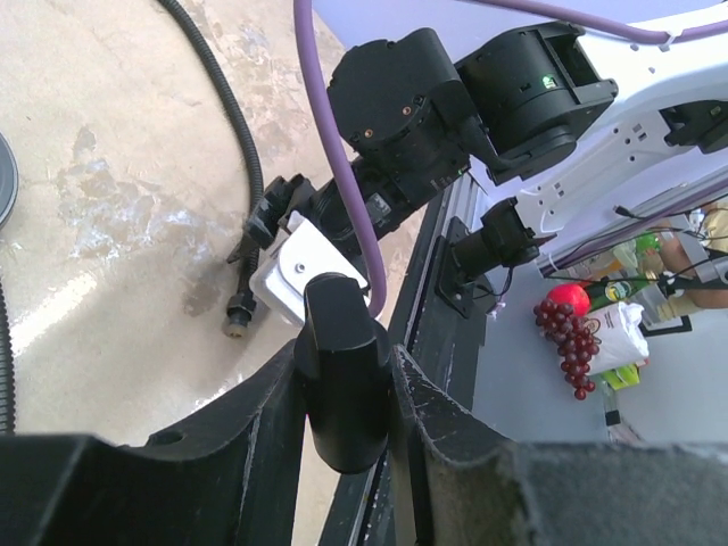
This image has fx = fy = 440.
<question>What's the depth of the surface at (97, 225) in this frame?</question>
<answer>~32.1 centimeters.</answer>
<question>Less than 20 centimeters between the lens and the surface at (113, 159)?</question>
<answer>No.</answer>
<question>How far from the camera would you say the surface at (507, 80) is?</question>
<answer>~26.2 centimeters.</answer>
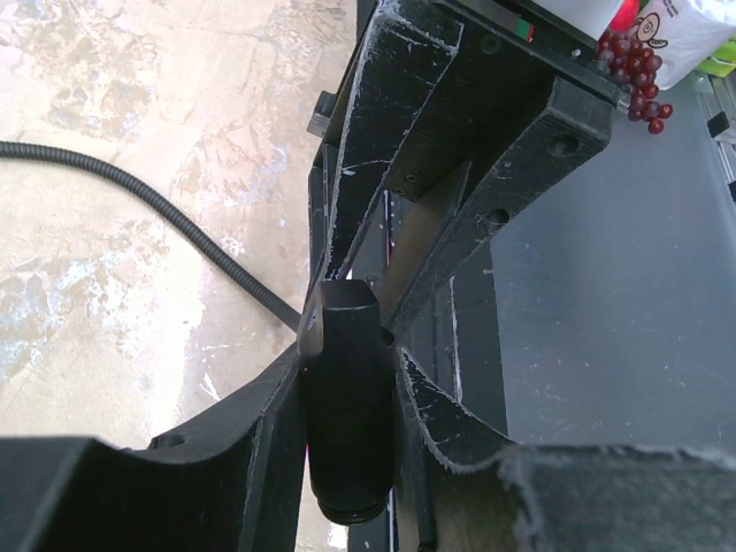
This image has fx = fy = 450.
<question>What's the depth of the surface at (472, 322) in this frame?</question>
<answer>~44.9 centimeters.</answer>
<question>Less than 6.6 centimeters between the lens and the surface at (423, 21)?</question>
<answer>No.</answer>
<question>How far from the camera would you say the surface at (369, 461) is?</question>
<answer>~11.5 centimeters.</answer>
